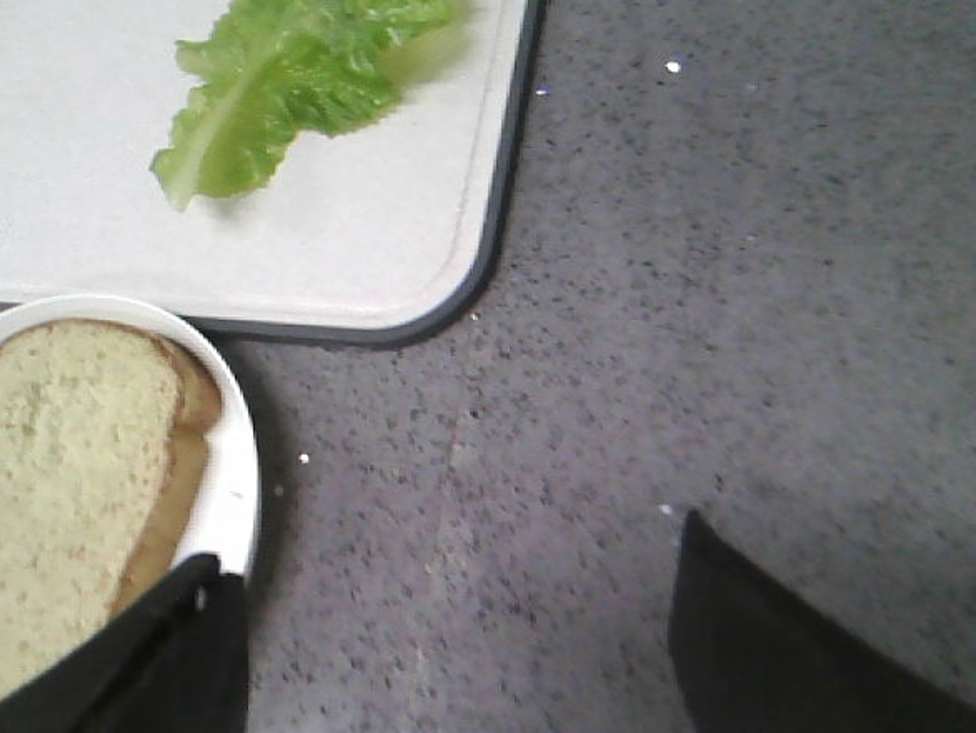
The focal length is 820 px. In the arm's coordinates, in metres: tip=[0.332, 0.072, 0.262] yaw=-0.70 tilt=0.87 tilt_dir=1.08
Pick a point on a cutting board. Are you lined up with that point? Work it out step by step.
Cutting board: pixel (242, 219)
Going straight down, the gripper lands at: (586, 713)
Error right in the picture ≈ -0.125 m
Error up in the picture ≈ 0.201 m
Picture right, in the arm's axes = (cos(yaw), sin(yaw)) = (cos(-0.70), sin(-0.70)) = (0.765, -0.644)
Picture up, in the arm's axes = (-sin(yaw), cos(yaw)) = (0.644, 0.765)
Move = error right · picture right + error up · picture up = -0.125 · (0.765, -0.644) + 0.201 · (0.644, 0.765) = (0.034, 0.234) m
New position = tip + move = (0.332, 0.072) + (0.034, 0.234) = (0.366, 0.306) m
Length of the move = √(0.034² + 0.234²) = 0.236 m
Lined up (within 0.02 m)? 0.236 ≥ 0.02, so no
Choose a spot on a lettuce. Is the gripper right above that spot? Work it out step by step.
Lettuce: pixel (302, 74)
Going straight down, the gripper lands at: (586, 713)
Error right in the picture ≈ -0.091 m
Error up in the picture ≈ 0.258 m
Picture right, in the arm's axes = (cos(yaw), sin(yaw)) = (cos(-0.70), sin(-0.70)) = (0.765, -0.644)
Picture up, in the arm's axes = (-sin(yaw), cos(yaw)) = (0.644, 0.765)
Move = error right · picture right + error up · picture up = -0.091 · (0.765, -0.644) + 0.258 · (0.644, 0.765) = (0.097, 0.256) m
New position = tip + move = (0.332, 0.072) + (0.097, 0.256) = (0.429, 0.328) m
Length of the move = √(0.097² + 0.256²) = 0.274 m
Lined up (within 0.02 m)? 0.274 ≥ 0.02, so no
